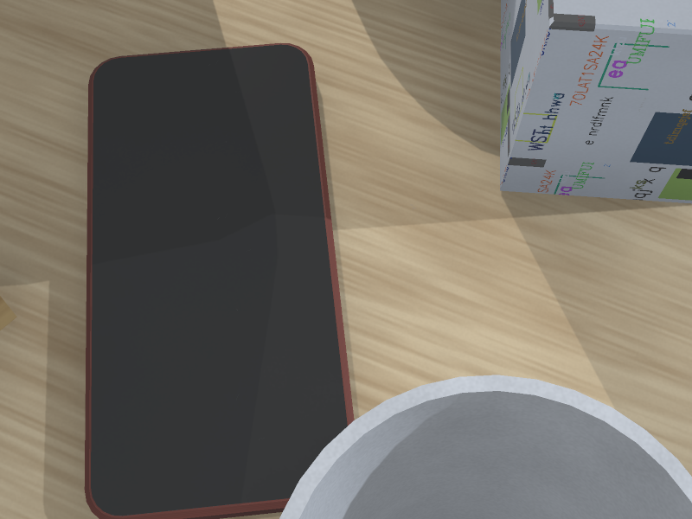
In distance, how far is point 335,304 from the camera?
0.270 metres

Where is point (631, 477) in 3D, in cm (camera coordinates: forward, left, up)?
(17.7, -5.2, -4.0)

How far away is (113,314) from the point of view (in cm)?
26.8

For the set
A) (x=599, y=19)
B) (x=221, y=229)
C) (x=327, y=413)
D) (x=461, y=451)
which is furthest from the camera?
(x=221, y=229)

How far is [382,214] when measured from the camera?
0.292m

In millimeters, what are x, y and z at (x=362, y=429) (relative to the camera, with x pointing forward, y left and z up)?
(170, -3, -30)

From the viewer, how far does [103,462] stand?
0.251 meters

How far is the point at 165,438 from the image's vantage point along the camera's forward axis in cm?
25.3

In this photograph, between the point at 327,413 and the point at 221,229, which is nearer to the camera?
the point at 327,413

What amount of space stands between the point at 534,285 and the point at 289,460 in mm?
88

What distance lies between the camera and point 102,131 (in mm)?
294

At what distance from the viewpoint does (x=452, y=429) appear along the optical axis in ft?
0.610

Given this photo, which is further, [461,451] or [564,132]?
[564,132]

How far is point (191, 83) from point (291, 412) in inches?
4.37

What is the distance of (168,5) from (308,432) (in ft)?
0.516

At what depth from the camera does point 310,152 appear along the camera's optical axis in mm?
291

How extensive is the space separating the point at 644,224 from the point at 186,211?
0.449 feet

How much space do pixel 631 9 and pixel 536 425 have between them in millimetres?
104

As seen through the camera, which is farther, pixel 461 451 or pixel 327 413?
pixel 327 413

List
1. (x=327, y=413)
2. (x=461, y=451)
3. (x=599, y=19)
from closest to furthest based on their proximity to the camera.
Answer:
1. (x=461, y=451)
2. (x=599, y=19)
3. (x=327, y=413)

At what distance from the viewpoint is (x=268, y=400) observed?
0.258 m

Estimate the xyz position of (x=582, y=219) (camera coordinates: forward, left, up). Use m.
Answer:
(0.292, -0.071, 0.012)

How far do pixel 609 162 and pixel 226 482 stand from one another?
13.8cm
